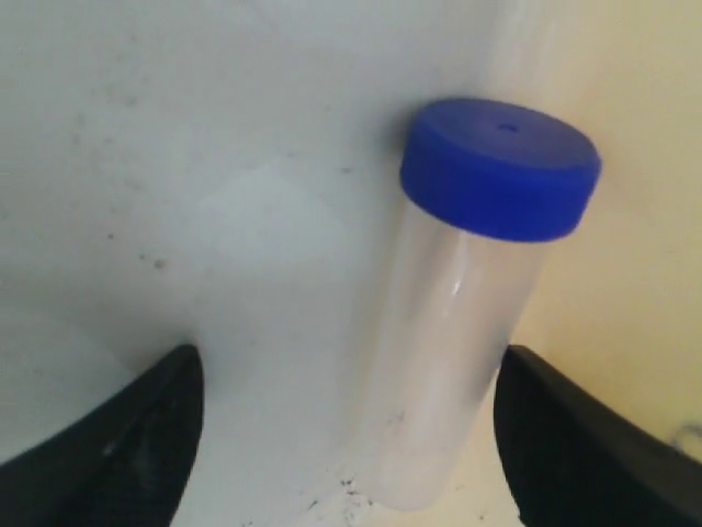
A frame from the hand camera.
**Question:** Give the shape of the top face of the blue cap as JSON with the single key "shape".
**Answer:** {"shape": "round"}

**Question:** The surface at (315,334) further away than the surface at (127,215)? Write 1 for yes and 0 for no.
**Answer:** 1

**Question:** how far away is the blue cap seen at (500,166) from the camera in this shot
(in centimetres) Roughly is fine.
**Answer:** 8

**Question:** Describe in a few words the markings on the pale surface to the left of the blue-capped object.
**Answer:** Small scattered dark specks

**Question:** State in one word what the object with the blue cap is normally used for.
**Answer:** Storage

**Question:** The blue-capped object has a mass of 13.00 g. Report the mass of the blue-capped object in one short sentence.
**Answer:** The blue-capped object has a mass of 13.00 g.

